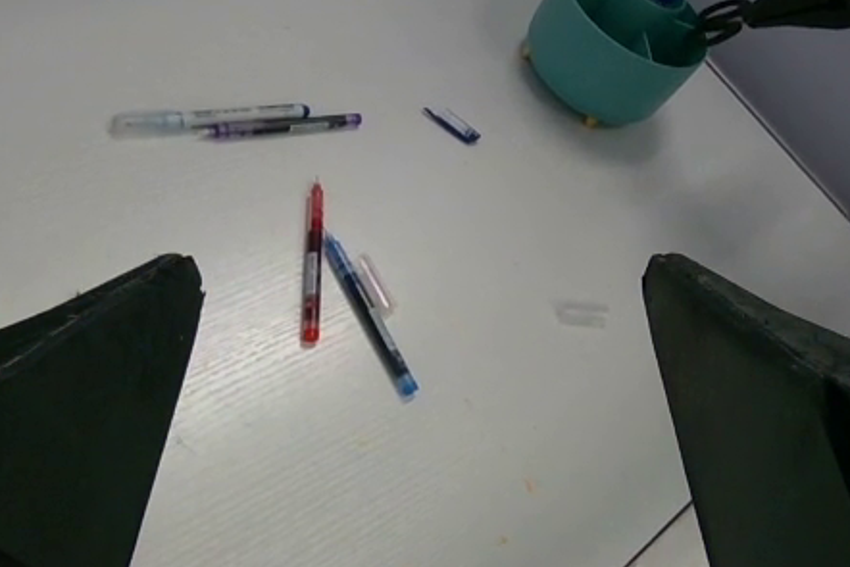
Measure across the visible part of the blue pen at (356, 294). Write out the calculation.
Actual size: about 11.8 cm
Edges: (325, 235), (412, 396)
Apparent size = sqrt((412 - 325)^2 + (396 - 235)^2) = 183 px
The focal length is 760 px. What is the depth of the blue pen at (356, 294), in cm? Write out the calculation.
Depth = focal length * actual size / apparent size = 760 * 11.8 / 183 = 49.0 cm
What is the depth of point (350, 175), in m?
0.536
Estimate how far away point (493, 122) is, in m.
0.633
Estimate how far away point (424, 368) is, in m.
0.469
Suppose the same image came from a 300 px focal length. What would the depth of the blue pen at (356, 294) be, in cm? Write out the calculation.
Depth = focal length * actual size / apparent size = 300 * 11.8 / 183 = 19.3 cm
